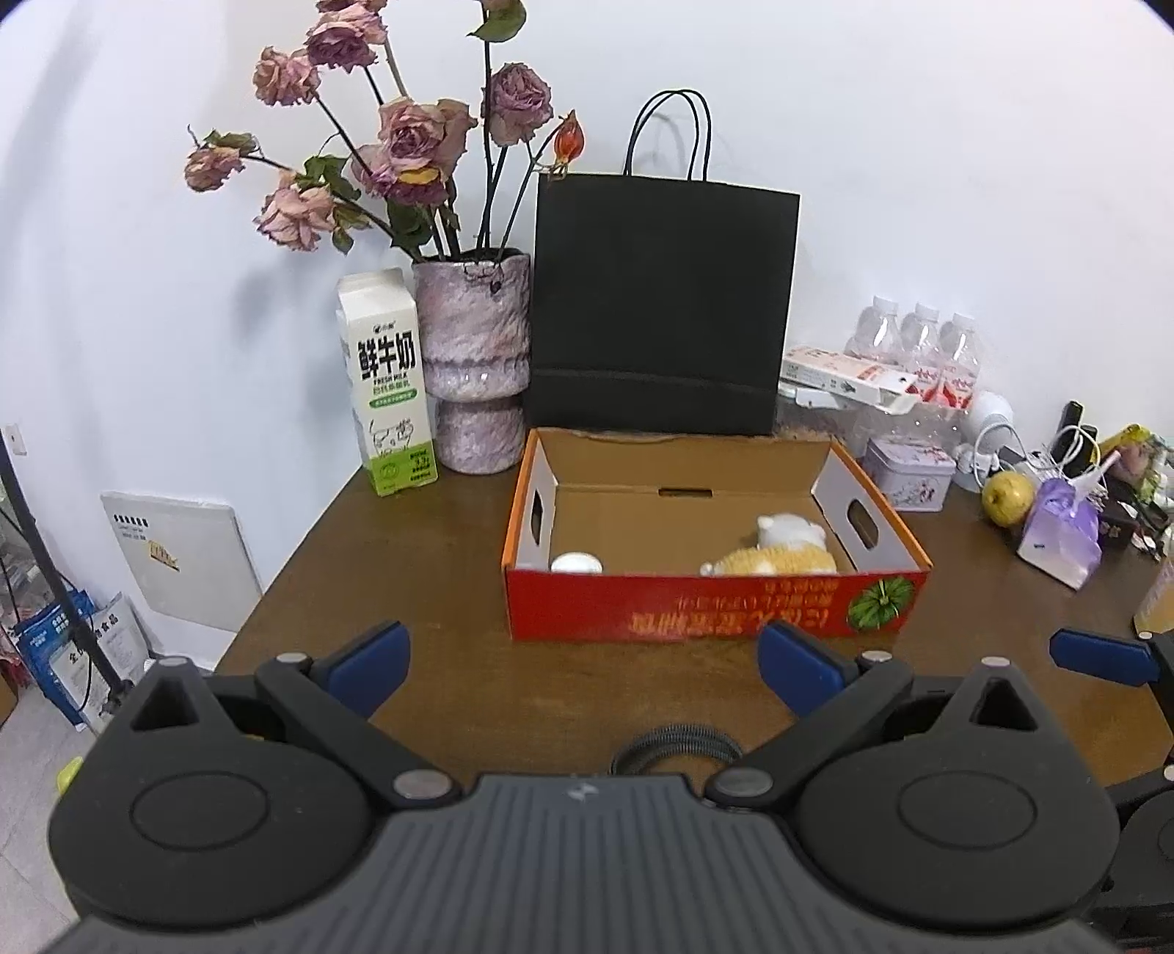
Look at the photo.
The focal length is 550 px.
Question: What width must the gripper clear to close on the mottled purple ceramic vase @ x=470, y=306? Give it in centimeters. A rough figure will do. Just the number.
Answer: 11

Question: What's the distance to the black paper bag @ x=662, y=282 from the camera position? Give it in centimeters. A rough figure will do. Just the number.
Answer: 49

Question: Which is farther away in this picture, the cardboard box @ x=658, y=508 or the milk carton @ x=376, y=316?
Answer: cardboard box

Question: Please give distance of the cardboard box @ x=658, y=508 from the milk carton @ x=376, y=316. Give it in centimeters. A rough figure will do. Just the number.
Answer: 34

